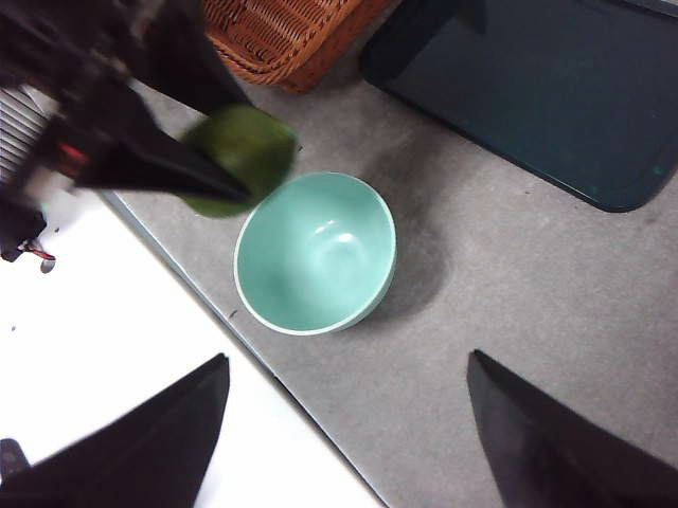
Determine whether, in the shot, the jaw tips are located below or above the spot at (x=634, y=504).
above

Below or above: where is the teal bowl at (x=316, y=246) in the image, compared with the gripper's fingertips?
above

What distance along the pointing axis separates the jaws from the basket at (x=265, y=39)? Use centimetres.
approximately 42 cm

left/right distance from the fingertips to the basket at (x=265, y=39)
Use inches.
left: 3 in

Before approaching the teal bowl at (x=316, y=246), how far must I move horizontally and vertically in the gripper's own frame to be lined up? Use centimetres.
left: 3 cm / down: 6 cm

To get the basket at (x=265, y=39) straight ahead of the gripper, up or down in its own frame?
up

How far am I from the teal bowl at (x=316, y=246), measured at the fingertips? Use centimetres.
approximately 27 cm

